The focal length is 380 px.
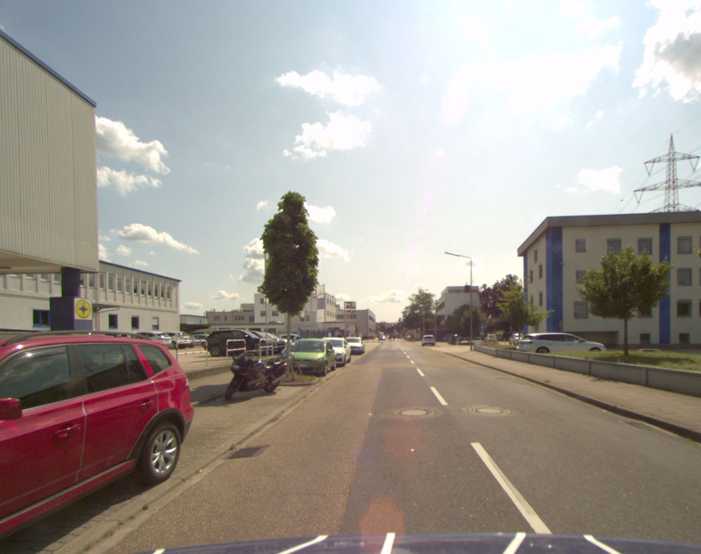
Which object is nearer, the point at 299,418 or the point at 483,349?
the point at 299,418

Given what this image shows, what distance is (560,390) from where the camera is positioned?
8.37m

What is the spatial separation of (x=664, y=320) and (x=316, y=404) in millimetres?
39093

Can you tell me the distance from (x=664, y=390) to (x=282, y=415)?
8.31 m

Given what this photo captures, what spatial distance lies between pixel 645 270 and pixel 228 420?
14.2 meters

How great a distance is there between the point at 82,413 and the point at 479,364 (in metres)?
14.6

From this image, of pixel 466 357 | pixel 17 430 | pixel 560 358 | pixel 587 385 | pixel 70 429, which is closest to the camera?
pixel 17 430

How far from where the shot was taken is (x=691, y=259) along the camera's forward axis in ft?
111

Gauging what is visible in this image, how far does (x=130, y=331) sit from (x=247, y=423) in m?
36.4

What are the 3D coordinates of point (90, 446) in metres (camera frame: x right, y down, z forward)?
(-2.17, 1.44, 3.30)

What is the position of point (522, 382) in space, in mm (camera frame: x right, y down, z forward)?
(4821, 2920, 9940)

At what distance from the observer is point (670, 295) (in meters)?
33.8

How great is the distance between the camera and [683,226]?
113 ft

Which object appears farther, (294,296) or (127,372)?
(294,296)

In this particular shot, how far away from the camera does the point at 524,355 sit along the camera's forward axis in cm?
1757

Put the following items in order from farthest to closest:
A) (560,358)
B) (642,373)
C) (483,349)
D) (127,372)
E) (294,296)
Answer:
(483,349) > (560,358) > (294,296) > (642,373) > (127,372)

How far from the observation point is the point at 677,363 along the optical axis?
819 cm

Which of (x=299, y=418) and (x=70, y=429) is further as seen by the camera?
(x=299, y=418)

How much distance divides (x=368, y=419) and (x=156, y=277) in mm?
41543

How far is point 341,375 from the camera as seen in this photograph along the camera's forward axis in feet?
53.1

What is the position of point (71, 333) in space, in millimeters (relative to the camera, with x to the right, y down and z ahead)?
(-10234, 2236, 15333)

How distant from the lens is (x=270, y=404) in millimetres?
9610

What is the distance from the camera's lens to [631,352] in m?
10.8
